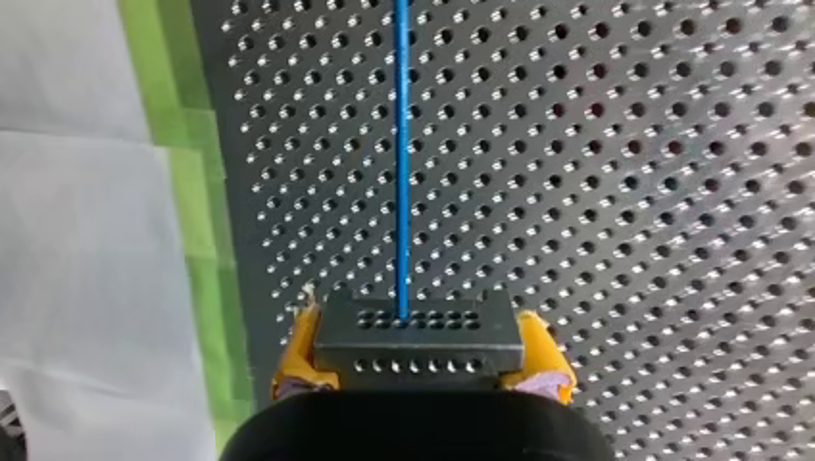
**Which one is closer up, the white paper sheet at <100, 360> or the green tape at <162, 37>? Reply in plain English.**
It looks like the green tape is nearer.

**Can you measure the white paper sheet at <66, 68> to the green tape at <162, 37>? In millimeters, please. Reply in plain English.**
Estimated: 81 millimetres.

